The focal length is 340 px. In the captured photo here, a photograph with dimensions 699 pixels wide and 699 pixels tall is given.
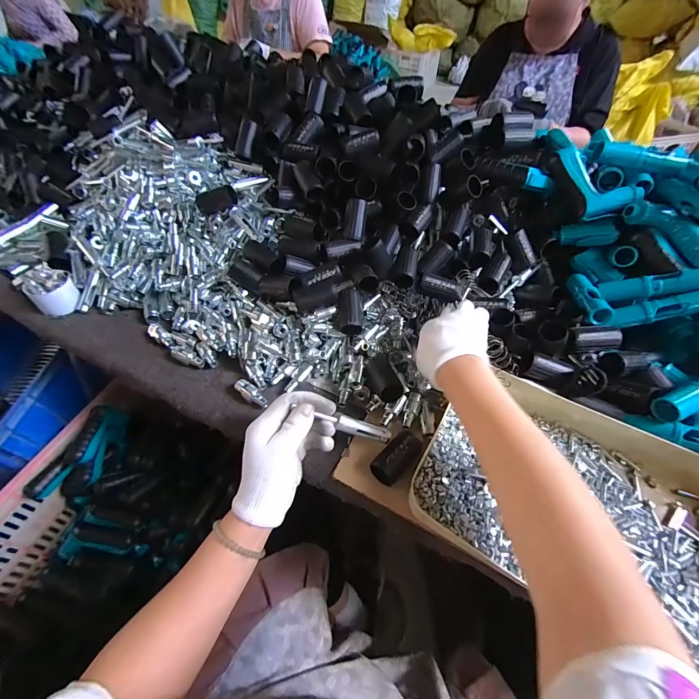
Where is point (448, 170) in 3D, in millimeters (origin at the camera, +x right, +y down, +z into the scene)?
(165, -299, 567)

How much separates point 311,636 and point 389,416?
11.86 inches

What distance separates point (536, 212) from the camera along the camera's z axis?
1.837 ft

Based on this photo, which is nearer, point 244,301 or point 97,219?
point 244,301

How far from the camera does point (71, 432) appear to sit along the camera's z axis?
68.1 cm

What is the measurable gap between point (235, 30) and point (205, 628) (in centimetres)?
205.2

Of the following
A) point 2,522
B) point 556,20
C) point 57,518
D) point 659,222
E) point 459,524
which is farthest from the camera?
point 556,20

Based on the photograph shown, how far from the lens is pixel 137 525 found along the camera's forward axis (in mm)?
650

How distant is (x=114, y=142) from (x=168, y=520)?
0.754 meters

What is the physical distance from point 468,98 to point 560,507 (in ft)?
5.147

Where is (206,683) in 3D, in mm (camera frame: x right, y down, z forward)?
(-166, 388, 394)

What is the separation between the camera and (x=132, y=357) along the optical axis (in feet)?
1.700

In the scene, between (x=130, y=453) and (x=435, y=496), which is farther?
(x=130, y=453)

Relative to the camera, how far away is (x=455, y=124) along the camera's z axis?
56.2 centimetres

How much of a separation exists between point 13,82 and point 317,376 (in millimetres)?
1119

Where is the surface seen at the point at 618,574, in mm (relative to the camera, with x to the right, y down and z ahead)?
(167, 140, 211)

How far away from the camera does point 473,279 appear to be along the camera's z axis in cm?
54.6

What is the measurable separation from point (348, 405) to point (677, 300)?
46.8cm

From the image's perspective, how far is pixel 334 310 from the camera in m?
0.498

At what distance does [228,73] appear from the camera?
2.234ft

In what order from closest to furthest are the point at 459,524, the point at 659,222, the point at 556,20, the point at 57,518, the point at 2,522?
1. the point at 459,524
2. the point at 659,222
3. the point at 2,522
4. the point at 57,518
5. the point at 556,20

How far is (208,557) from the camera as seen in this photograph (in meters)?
0.319

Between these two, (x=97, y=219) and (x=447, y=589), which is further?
(x=447, y=589)
